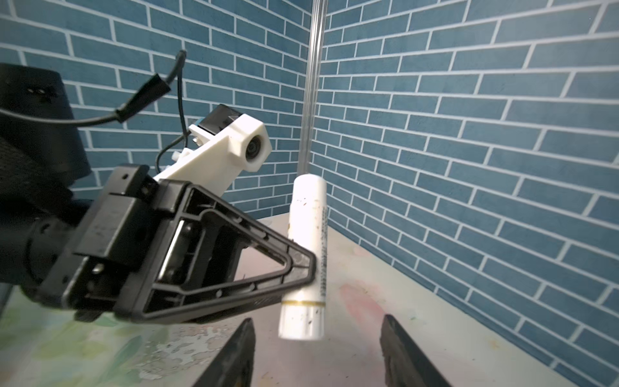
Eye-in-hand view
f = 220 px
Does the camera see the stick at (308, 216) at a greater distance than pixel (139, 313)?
Yep.

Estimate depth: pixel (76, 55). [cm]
Around 42.3 cm.

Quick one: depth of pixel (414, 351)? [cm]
Around 7.3 cm.

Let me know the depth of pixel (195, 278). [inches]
Around 4.4 in.

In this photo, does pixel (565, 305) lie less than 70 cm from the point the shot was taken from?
Yep.

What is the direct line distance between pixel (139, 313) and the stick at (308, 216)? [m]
Around 0.090 m.

